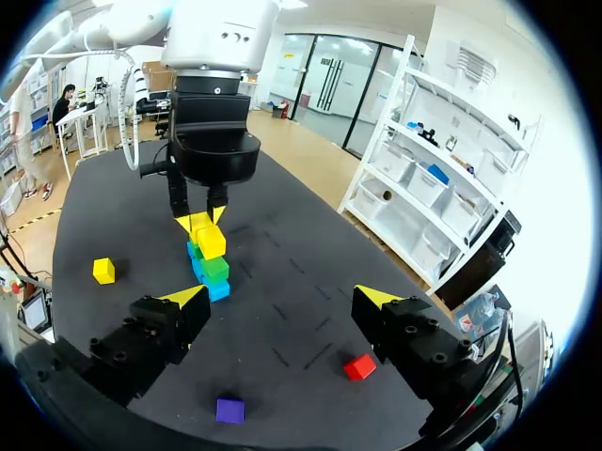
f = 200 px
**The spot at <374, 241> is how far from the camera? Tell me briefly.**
The z-distance from the camera to the spot at <374, 241> is 158.9 cm.

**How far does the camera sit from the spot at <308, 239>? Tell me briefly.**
From the viewpoint of this photo, the spot at <308, 239> is 41.5 cm away.

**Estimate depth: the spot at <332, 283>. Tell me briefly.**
The distance from the camera to the spot at <332, 283> is 34.5 cm.

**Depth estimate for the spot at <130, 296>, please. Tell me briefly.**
The spot at <130, 296> is at a depth of 21.4 cm.

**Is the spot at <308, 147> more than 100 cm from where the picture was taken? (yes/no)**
Yes.

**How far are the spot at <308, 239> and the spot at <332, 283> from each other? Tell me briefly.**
The distance of the spot at <308, 239> from the spot at <332, 283> is about 11.1 cm.

